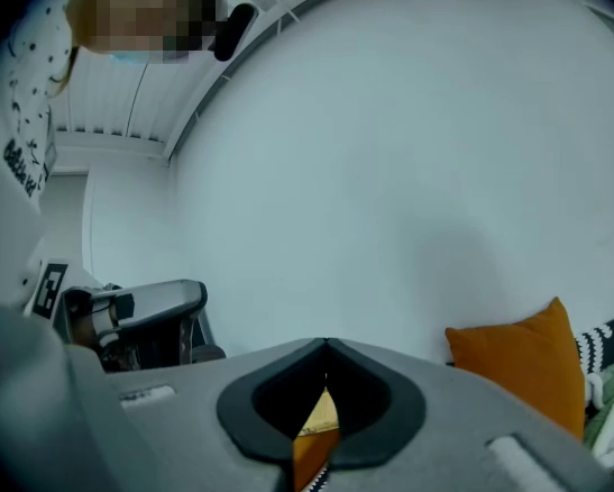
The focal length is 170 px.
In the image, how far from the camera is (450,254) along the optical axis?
371 mm

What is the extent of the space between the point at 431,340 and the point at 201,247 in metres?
1.486

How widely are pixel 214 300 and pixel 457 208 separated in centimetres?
143.8

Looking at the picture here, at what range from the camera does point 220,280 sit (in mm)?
1072

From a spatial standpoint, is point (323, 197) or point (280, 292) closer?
point (323, 197)

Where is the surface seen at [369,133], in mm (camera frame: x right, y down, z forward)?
(201, -381, 486)

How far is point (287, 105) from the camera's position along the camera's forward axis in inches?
27.29

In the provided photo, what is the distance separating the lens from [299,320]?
0.702 meters

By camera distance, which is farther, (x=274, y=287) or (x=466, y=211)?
(x=274, y=287)

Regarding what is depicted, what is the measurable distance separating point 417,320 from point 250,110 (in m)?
1.323

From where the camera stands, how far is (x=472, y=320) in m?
0.327

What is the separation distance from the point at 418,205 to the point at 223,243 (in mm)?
1030

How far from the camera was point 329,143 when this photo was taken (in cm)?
57.9

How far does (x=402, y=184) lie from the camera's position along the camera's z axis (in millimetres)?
443

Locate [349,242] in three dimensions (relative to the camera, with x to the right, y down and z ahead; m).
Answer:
(0.143, -0.014, 0.556)

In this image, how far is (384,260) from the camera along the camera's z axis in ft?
1.599

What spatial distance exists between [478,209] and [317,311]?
2.111 feet

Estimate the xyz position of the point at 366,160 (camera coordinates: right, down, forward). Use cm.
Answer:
(18.9, -28.4, 50.2)

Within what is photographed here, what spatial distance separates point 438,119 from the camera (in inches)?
13.92

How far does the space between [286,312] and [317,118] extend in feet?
2.769

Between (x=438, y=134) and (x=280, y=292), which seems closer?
(x=438, y=134)

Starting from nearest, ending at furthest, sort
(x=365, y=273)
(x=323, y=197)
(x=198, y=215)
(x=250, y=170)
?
(x=365, y=273) < (x=323, y=197) < (x=250, y=170) < (x=198, y=215)

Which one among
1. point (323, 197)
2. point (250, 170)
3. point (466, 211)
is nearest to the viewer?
point (466, 211)
